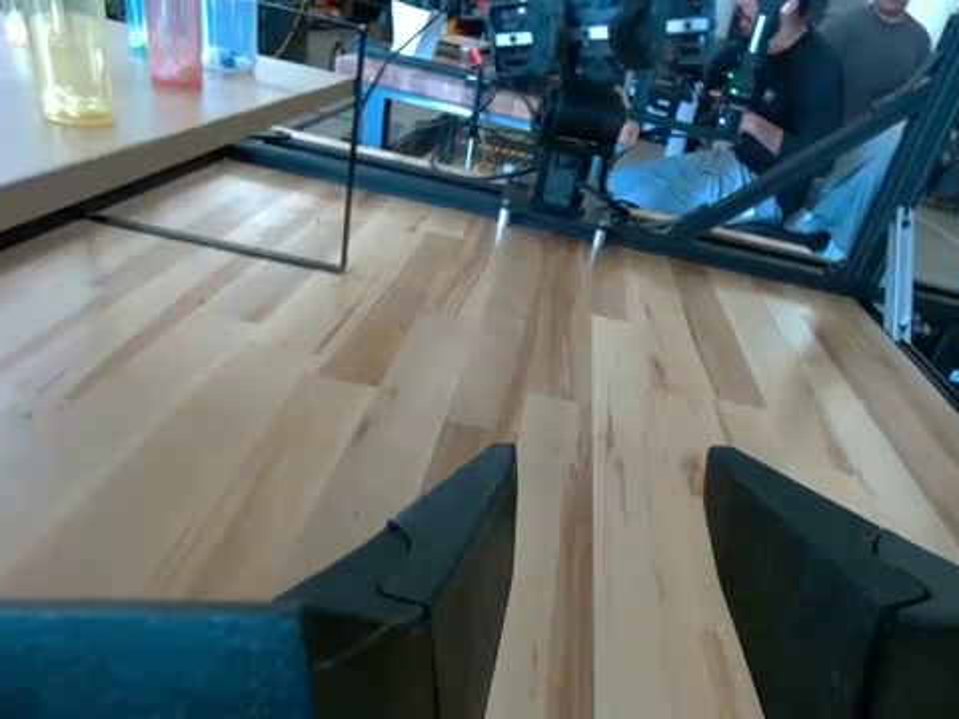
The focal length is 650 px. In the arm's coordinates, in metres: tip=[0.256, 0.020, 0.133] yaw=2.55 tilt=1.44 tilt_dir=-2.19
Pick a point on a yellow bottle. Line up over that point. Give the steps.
Yellow bottle: at (60, 68)
Going straight down, the gripper lands: below the picture
Offset right in the picture ~ -0.191 m
Offset up in the picture ~ 0.155 m
Picture right, in the arm's axes = (cos(yaw), sin(yaw)) = (cos(2.55), sin(2.55)) = (-0.830, 0.558)
Picture up, in the arm's axes = (-sin(yaw), cos(yaw)) = (-0.558, -0.830)
Move = offset right * picture right + offset up * picture up = -0.191 * (-0.830, 0.558) + 0.155 * (-0.558, -0.830) = (0.072, -0.235) m
New position = tip + move = (0.256, 0.020) + (0.072, -0.235) = (0.328, -0.215) m
Length of the move = sqrt(0.072**2 + (-0.235)**2) = 0.246 m
Lined up before moving (within 0.02 m)? 0.246 >= 0.02, so no
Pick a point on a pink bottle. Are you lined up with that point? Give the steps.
Pink bottle: at (174, 46)
Going straight down, the gripper lands: below the picture
Offset right in the picture ~ -0.203 m
Offset up in the picture ~ 0.252 m
Picture right, in the arm's axes = (cos(yaw), sin(yaw)) = (cos(2.55), sin(2.55)) = (-0.830, 0.558)
Picture up, in the arm's axes = (-sin(yaw), cos(yaw)) = (-0.558, -0.830)
Move = offset right * picture right + offset up * picture up = -0.203 * (-0.830, 0.558) + 0.252 * (-0.558, -0.830) = (0.028, -0.322) m
New position = tip + move = (0.256, 0.020) + (0.028, -0.322) = (0.284, -0.302) m
Length of the move = sqrt(0.028**2 + (-0.322)**2) = 0.323 m
Lined up (within 0.02 m)? 0.323 >= 0.02, so no
